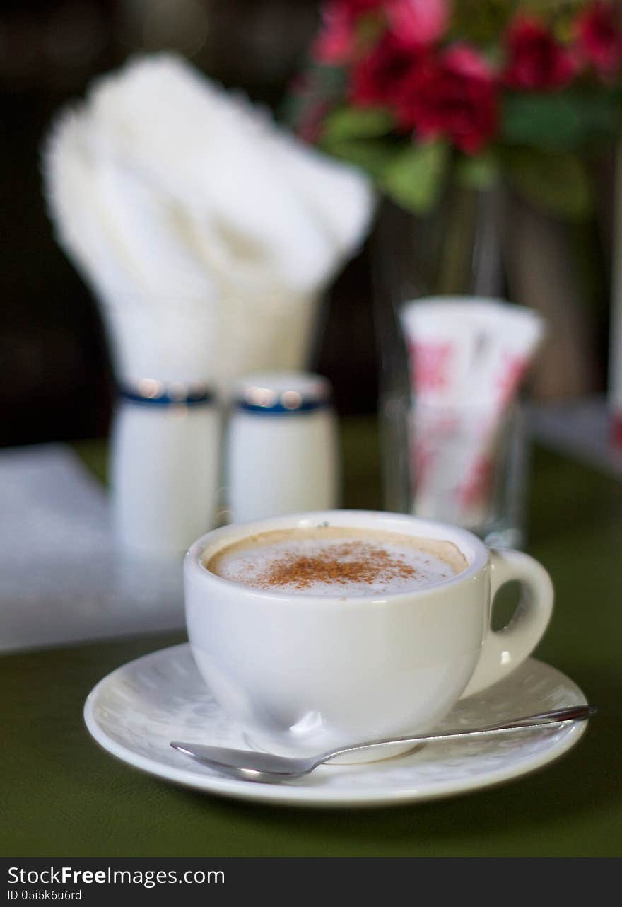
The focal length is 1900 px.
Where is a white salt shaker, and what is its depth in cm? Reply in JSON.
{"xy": [163, 467], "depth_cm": 81.9}
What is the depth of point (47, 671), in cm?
68.3
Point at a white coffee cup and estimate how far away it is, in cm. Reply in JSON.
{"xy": [355, 639], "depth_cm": 56.1}
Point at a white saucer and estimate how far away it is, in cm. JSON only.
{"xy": [407, 778], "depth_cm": 56.8}
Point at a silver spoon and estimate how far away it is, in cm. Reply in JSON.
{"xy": [301, 767], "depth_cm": 56.6}
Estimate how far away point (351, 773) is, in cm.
57.4
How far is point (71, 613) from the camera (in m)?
0.747
